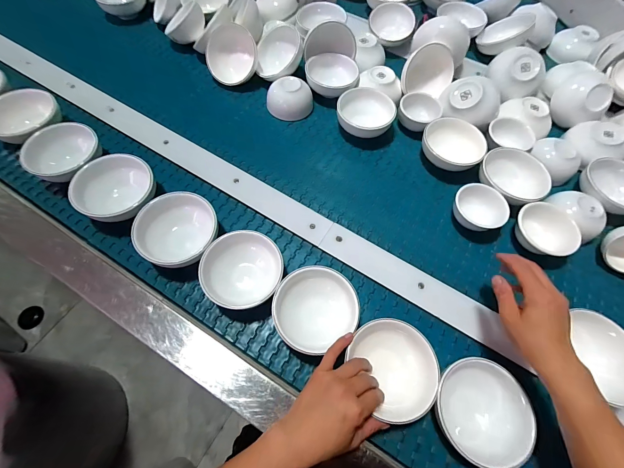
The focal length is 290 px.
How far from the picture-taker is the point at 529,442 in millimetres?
331

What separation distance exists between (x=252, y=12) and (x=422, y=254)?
0.609 m

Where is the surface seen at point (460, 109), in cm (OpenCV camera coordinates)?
(28.8, -24.2, 55.6)

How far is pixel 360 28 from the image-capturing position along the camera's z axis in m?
0.656

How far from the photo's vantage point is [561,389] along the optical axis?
287 millimetres

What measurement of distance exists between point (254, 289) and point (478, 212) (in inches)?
15.39

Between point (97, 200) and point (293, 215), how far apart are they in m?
0.311

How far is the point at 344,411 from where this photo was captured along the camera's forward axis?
30.0 cm

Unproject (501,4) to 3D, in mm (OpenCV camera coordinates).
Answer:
(464, -562, 700)

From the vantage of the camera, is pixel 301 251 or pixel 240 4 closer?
pixel 301 251

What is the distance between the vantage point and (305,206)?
510 millimetres

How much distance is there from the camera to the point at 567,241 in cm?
46.3

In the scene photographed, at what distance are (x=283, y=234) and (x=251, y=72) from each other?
1.241 ft

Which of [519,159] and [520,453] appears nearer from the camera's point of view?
[520,453]

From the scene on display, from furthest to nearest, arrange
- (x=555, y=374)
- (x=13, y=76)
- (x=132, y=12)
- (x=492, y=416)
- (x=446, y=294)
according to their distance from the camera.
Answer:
(x=132, y=12) → (x=13, y=76) → (x=446, y=294) → (x=492, y=416) → (x=555, y=374)

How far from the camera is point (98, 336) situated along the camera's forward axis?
41.09 inches

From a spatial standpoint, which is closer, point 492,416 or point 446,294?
point 492,416

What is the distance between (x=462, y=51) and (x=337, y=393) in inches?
27.92

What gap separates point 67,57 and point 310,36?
0.565m

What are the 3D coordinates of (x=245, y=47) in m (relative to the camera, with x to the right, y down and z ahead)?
(-0.139, -0.391, 0.598)

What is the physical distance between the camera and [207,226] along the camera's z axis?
0.459 metres

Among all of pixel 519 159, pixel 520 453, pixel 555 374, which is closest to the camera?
pixel 555 374

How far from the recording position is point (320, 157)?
0.565m
